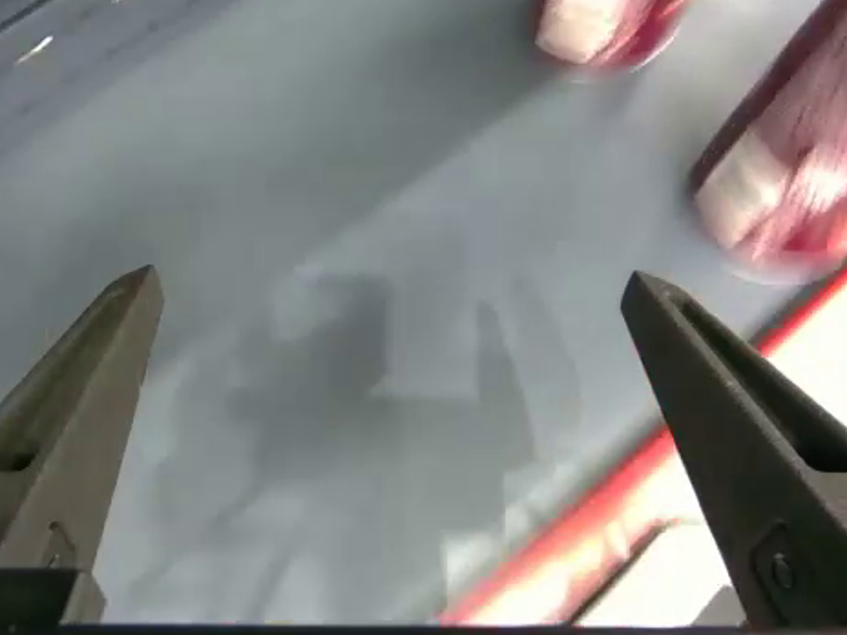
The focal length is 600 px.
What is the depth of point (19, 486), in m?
0.074
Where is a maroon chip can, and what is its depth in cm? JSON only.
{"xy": [610, 15], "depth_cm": 25.9}
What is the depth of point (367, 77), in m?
0.303
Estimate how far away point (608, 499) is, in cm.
22.2
